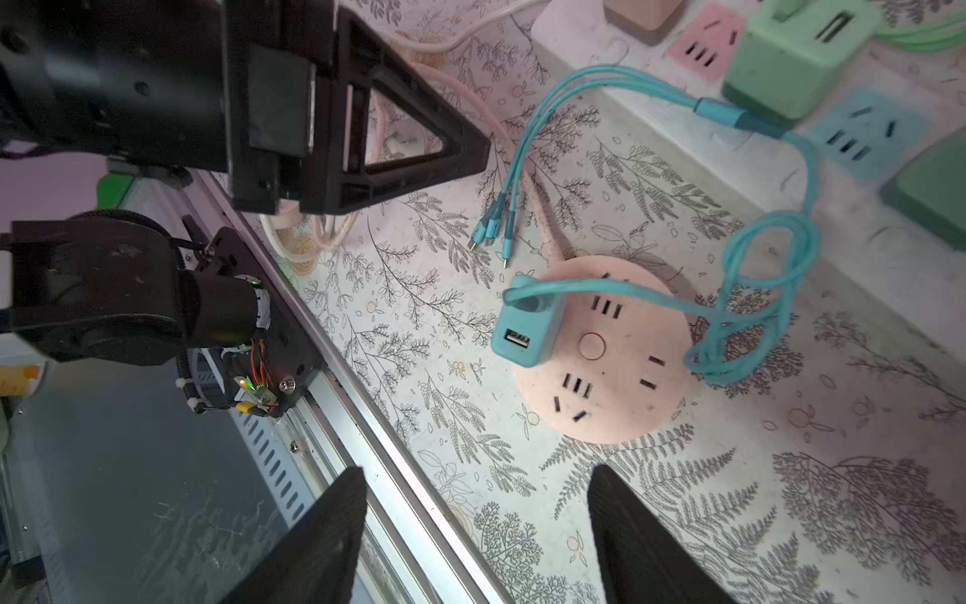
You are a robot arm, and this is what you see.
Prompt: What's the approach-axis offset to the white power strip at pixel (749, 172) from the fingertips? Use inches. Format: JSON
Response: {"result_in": 4.7}

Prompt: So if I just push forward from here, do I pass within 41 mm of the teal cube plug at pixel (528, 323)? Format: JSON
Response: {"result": true}

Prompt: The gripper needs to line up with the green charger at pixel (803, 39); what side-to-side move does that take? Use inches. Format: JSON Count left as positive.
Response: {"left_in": -5.2}

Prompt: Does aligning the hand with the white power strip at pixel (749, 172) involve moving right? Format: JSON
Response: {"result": true}

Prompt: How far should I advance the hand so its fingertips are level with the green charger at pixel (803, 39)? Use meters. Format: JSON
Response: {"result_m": 0.100}

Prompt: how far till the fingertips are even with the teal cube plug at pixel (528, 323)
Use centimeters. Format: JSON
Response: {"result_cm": 8.0}

